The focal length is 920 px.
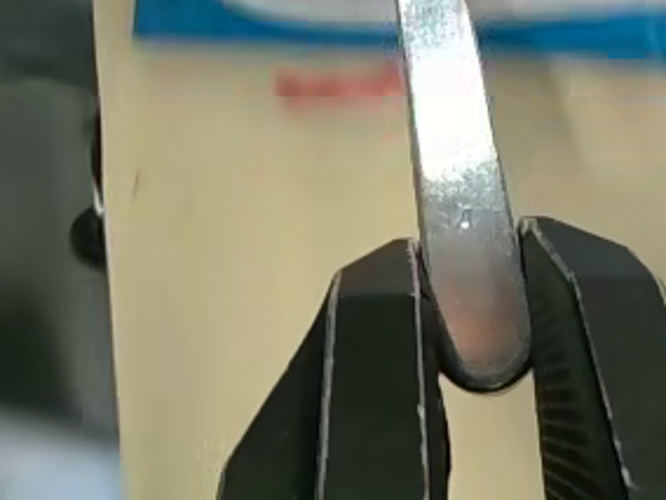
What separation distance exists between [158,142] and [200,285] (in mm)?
24

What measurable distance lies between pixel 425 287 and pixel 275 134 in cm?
6.3

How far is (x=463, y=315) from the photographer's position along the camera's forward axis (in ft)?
0.28

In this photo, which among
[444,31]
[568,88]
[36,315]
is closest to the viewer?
[444,31]

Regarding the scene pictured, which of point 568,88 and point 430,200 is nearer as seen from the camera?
point 430,200

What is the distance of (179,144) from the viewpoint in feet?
0.47

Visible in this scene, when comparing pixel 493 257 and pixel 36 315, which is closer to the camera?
pixel 493 257

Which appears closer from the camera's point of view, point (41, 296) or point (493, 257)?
point (493, 257)

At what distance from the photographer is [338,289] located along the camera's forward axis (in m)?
0.08

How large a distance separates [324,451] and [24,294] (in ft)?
2.72

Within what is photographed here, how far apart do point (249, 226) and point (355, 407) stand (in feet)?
0.25

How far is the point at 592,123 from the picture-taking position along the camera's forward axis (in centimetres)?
14.5

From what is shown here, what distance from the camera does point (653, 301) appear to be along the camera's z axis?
0.07 m

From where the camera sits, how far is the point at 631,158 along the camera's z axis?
14.4cm

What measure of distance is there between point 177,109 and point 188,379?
42 mm

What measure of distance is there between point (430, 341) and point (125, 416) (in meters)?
0.07

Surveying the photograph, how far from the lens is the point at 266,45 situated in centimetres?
14.7

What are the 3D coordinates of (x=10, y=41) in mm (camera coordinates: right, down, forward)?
(-124, -80, 354)

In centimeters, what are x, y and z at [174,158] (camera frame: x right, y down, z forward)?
(-2.5, -1.4, 14.3)

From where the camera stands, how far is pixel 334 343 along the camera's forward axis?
0.07 meters

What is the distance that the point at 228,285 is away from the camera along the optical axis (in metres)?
0.14

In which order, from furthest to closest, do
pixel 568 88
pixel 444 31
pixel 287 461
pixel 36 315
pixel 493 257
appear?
pixel 36 315 > pixel 568 88 > pixel 444 31 > pixel 493 257 > pixel 287 461

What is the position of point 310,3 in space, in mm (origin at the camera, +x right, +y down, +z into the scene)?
(-4, -41, 149)
